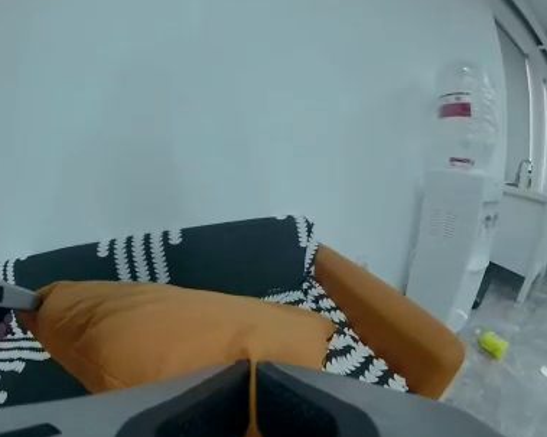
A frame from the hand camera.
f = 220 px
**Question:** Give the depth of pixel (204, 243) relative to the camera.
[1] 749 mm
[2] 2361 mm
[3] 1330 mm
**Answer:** [1]

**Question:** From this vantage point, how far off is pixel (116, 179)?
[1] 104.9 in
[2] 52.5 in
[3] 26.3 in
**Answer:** [3]

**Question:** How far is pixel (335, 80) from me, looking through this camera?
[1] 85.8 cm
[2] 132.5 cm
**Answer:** [1]

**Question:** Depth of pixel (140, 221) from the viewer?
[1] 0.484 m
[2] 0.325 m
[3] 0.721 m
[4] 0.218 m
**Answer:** [3]

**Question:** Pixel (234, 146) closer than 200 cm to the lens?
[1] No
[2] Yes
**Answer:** [2]

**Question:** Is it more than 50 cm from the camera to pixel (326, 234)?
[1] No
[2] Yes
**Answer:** [2]

